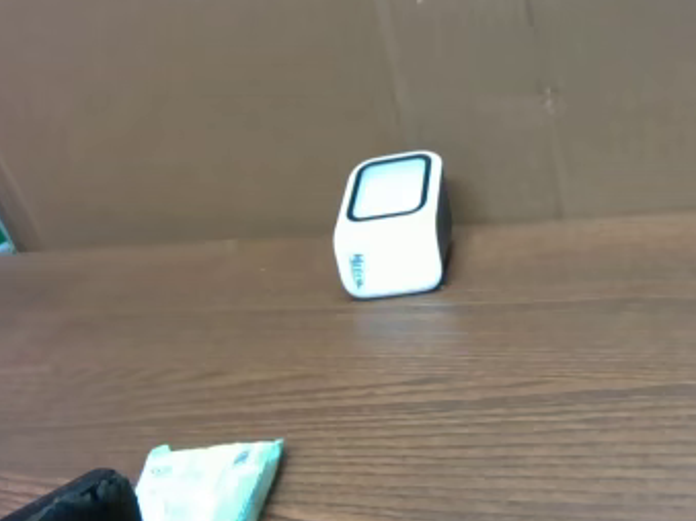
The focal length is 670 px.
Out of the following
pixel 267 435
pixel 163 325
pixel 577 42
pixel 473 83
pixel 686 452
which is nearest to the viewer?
pixel 686 452

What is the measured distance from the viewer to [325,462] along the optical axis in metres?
0.399

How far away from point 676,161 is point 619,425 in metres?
0.298

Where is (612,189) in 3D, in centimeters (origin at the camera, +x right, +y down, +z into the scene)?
(24.3, -6.5, 58.1)

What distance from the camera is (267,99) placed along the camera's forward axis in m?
0.721

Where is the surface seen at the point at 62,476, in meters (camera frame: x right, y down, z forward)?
(-0.182, 0.141, 0.469)

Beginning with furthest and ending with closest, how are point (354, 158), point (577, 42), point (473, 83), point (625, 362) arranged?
point (354, 158), point (473, 83), point (577, 42), point (625, 362)

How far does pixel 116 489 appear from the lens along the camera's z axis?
97mm

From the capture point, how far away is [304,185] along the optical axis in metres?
0.752

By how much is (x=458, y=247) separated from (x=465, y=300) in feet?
0.360

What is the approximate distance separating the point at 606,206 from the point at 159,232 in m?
0.567

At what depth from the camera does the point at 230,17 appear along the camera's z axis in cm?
69.5

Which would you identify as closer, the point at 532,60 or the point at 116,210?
the point at 532,60

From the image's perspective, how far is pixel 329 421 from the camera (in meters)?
0.433

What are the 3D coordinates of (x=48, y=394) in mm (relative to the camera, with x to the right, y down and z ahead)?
(-238, 109, 586)

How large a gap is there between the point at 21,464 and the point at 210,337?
163 millimetres

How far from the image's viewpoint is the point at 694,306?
42.3 centimetres

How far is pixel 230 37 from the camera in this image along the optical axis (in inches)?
27.83

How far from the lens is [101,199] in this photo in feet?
3.030

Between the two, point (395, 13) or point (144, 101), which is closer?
point (395, 13)

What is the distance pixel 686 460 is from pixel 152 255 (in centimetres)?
67.7

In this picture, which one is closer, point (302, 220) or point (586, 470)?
point (586, 470)

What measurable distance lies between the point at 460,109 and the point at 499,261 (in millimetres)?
153
